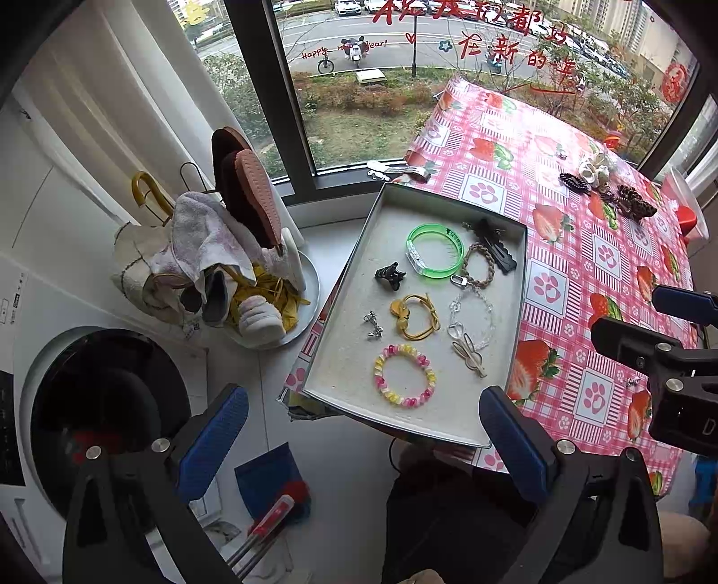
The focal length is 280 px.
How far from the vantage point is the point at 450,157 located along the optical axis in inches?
16.48

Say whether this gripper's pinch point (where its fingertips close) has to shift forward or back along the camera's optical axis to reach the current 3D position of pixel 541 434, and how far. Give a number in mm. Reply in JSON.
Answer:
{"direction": "back", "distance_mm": 61}

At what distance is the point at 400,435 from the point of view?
0.898 feet

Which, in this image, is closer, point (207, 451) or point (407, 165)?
point (207, 451)

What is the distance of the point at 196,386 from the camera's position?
0.778m

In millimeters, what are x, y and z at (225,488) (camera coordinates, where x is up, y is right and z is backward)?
(-633, -476, -731)

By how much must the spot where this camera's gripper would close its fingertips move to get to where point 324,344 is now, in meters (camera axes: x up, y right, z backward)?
(-0.008, -0.042, -0.176)

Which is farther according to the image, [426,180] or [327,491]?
[327,491]

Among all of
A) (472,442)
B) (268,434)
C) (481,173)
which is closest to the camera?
(472,442)

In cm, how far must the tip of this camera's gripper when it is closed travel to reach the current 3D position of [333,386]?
18.4

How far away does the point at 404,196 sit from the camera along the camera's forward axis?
0.365 metres

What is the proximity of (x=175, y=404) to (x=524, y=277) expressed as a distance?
2.555ft

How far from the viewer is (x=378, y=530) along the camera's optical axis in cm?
68.1

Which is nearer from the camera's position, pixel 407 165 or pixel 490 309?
pixel 490 309

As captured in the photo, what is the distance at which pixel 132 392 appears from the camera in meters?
0.437

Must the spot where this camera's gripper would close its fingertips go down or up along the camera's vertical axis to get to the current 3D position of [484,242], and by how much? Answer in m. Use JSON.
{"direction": "up", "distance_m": 0.121}

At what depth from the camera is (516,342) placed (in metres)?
0.275

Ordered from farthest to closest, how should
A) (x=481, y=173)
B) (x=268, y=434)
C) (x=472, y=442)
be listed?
1. (x=268, y=434)
2. (x=481, y=173)
3. (x=472, y=442)

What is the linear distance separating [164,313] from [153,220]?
24.6 cm

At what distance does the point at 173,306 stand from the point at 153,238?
0.169 m

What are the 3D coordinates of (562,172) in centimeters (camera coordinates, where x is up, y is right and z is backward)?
(26.9, 40.0, -39.8)

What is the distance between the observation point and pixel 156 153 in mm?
426

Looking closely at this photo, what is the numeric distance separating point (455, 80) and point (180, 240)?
0.722 metres

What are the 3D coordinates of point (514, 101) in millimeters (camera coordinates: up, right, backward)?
(529, 393, -484)

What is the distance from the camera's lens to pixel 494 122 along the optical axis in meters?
0.454

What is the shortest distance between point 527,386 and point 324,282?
2.608ft

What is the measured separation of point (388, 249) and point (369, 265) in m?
0.034
